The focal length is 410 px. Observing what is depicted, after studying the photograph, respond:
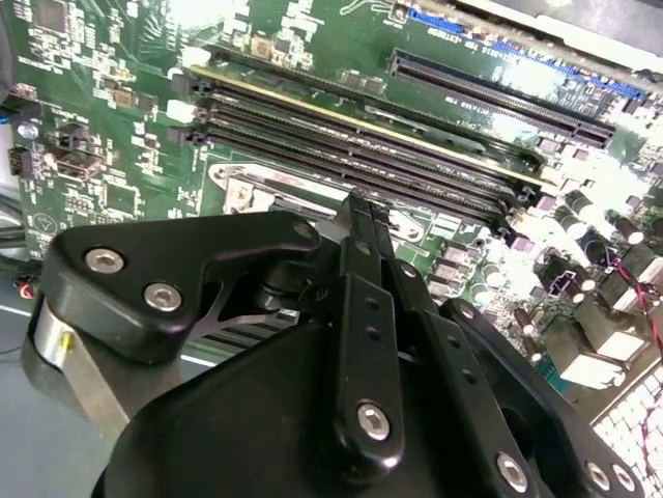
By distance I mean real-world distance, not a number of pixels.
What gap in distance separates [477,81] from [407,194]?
0.05 meters

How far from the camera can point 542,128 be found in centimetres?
15.7

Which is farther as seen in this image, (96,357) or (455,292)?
(455,292)

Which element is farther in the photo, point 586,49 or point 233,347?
point 233,347

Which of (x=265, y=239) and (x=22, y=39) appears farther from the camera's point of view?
(x=22, y=39)

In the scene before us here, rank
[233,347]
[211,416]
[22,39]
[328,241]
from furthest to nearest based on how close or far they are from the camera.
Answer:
[233,347] > [22,39] > [328,241] > [211,416]

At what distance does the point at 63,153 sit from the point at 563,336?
10.00 inches

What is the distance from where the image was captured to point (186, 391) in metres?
0.06

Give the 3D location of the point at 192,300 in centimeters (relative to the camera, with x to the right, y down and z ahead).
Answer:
(-2.5, 1.0, 7.4)

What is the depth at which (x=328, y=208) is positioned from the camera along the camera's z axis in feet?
0.62

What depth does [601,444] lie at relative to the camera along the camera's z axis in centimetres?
8.5

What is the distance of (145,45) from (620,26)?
0.16 m

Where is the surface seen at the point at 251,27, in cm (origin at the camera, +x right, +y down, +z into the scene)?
(-3.0, -8.3, 15.4)

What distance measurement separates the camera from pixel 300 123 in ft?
0.56

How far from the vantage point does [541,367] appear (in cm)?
23.1

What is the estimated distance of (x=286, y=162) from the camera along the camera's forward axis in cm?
17.7

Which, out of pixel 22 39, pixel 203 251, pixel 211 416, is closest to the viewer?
pixel 211 416

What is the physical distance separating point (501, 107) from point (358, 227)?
0.07m

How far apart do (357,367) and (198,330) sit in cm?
4.0

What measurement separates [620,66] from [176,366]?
0.11m

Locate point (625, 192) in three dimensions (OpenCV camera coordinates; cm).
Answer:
(12.9, -2.4, 17.7)

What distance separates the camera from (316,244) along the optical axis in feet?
0.36

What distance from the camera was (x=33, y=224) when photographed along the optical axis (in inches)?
8.36
